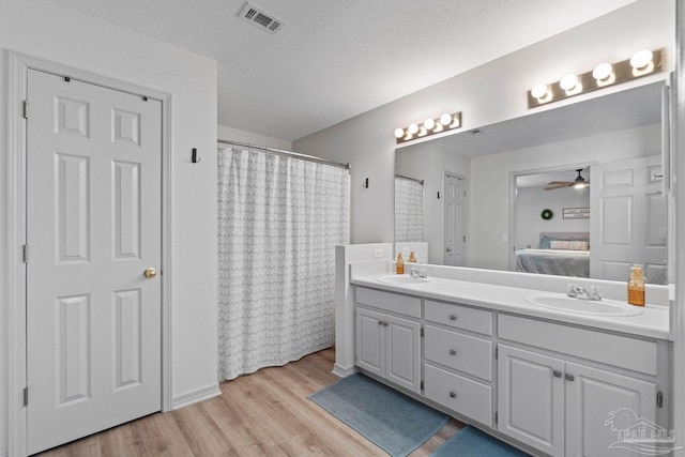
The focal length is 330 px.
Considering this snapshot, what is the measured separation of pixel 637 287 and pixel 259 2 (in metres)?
2.54

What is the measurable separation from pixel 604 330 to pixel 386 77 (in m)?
2.19

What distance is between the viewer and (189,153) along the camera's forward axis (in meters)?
2.29

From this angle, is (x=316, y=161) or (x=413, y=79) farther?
(x=316, y=161)

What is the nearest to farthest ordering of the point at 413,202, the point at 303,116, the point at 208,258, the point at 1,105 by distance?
1. the point at 1,105
2. the point at 208,258
3. the point at 413,202
4. the point at 303,116

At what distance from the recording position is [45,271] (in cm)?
181

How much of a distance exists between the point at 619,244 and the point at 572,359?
74 cm

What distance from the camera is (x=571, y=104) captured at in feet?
6.67

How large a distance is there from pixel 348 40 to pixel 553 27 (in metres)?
1.27

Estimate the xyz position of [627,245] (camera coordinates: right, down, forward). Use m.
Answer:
(1.56, 0.09, 1.79)

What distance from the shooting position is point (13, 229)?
1708 millimetres

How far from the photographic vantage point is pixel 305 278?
10.3 feet

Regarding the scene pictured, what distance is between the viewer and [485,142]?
2438 millimetres

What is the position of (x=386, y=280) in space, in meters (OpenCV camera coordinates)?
(0.35, 0.41, 2.57)

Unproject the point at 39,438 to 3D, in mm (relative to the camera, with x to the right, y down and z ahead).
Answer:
(-1646, 1138, 1781)

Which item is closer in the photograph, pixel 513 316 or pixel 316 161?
pixel 513 316

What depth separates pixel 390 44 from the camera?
7.28 ft

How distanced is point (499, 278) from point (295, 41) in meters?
2.13

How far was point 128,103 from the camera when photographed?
205 cm

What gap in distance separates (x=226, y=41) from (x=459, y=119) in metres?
1.79

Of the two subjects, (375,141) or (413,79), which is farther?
(375,141)

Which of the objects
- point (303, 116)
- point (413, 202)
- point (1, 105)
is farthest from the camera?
point (303, 116)

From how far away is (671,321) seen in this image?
50.0 inches
